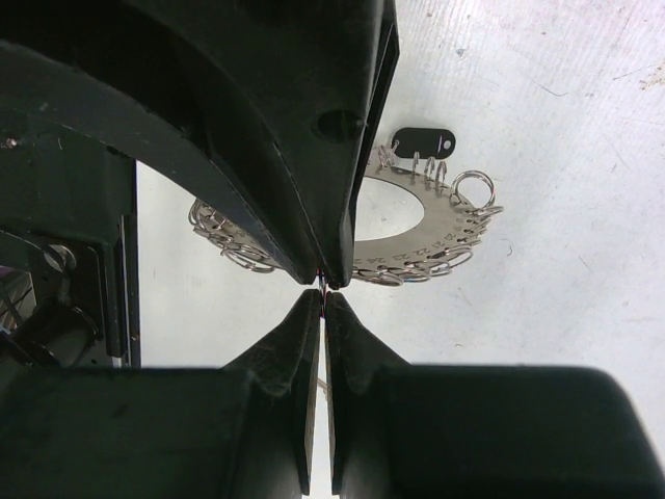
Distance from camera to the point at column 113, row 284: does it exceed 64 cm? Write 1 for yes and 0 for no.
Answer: 0
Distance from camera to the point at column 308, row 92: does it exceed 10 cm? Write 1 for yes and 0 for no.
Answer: 0
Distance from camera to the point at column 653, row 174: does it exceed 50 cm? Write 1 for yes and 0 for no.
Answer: 0
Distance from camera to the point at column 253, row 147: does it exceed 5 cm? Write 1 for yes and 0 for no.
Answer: 1
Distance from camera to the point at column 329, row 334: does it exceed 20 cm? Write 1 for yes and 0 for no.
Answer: 0
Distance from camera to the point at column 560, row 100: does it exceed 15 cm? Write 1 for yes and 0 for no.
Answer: 1
